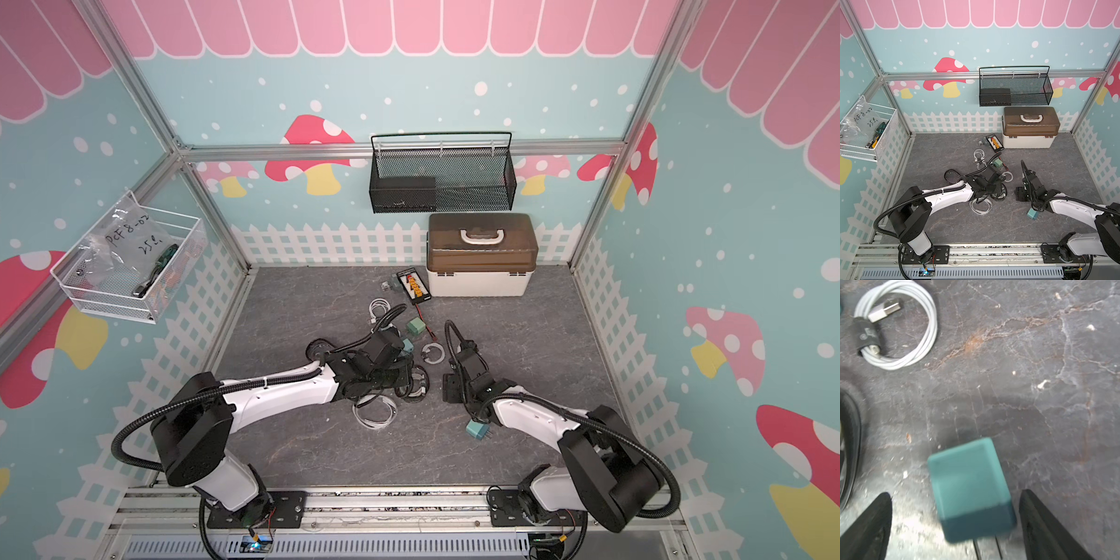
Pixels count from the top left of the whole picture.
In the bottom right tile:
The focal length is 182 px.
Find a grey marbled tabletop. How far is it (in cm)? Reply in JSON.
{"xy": [1091, 386], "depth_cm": 11.7}
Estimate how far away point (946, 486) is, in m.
0.102
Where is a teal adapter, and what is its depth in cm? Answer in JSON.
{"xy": [970, 488], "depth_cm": 9.9}
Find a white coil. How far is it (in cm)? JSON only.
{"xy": [930, 330], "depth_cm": 13.5}
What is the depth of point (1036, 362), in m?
0.126
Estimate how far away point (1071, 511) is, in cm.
11.1
